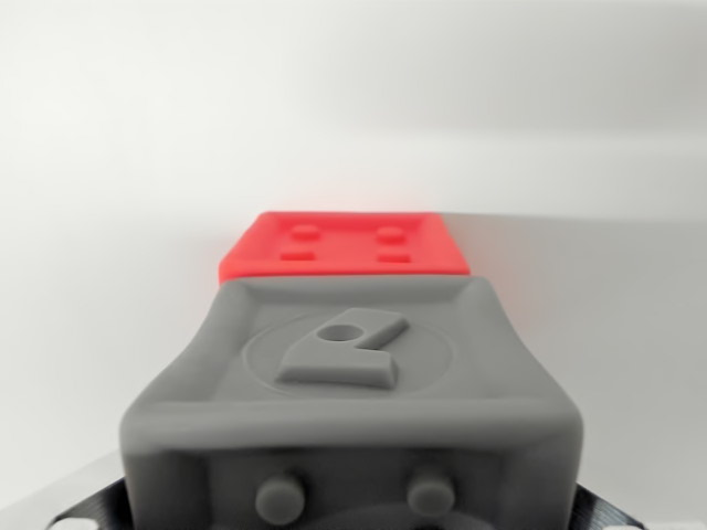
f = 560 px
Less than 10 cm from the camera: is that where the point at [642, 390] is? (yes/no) No.
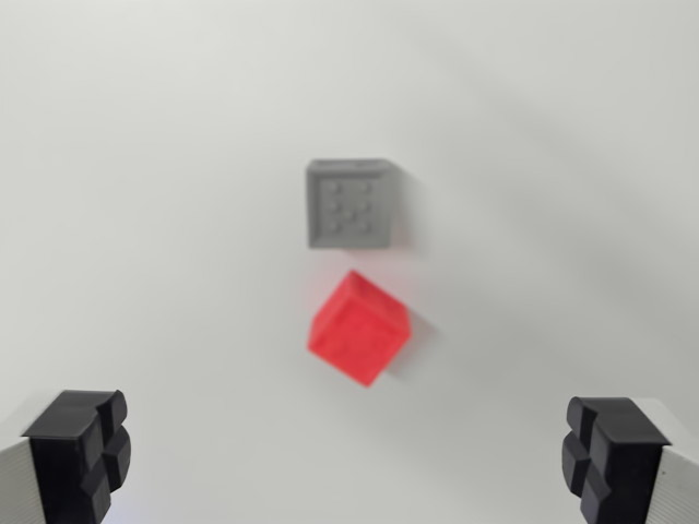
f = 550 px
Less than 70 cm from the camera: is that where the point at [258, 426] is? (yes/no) Yes.
